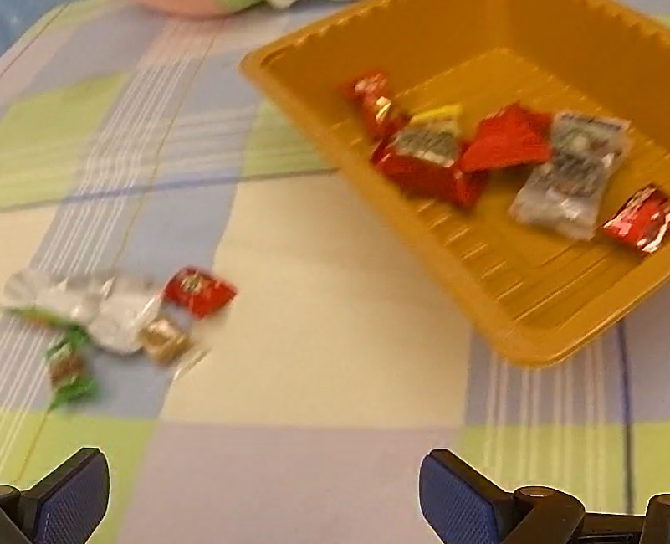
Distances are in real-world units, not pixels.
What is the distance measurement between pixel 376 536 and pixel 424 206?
0.598ft

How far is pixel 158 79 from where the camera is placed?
0.528m

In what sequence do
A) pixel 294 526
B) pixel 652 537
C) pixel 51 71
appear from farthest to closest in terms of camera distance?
pixel 51 71 > pixel 294 526 > pixel 652 537

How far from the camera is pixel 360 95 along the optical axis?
388 mm

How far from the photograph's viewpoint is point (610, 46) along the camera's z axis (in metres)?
0.342

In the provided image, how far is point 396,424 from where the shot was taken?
0.269m

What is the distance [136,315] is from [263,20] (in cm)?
35.2

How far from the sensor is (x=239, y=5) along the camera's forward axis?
55.4 centimetres

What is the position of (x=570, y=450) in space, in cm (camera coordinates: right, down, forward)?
(10.0, 7.2, 24.2)

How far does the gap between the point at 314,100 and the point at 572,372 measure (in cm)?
23.6

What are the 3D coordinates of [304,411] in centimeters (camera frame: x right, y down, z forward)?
(-1.4, 6.4, 28.3)

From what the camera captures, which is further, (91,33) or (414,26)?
(91,33)

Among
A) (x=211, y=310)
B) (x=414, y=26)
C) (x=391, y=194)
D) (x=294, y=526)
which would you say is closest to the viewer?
(x=294, y=526)

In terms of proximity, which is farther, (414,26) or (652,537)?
(414,26)

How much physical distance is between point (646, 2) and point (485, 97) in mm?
215

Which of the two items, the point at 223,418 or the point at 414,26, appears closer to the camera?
the point at 223,418

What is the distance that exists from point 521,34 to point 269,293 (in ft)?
0.849

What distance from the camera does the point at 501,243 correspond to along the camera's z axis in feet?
1.048

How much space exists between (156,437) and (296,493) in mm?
79

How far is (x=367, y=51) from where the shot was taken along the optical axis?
39.8 centimetres

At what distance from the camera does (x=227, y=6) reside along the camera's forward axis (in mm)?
549

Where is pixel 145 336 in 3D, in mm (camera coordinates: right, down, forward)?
(-99, 34, 316)

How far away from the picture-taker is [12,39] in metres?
0.898
